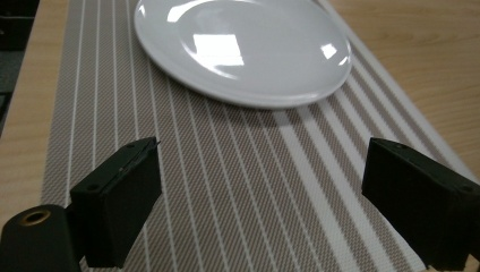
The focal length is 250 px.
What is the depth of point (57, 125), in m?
0.157
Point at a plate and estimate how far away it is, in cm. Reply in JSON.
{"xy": [257, 52], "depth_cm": 23.6}
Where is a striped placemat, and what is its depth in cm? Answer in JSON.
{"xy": [262, 209], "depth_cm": 15.2}
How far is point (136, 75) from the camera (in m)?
0.192
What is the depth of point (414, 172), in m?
0.068
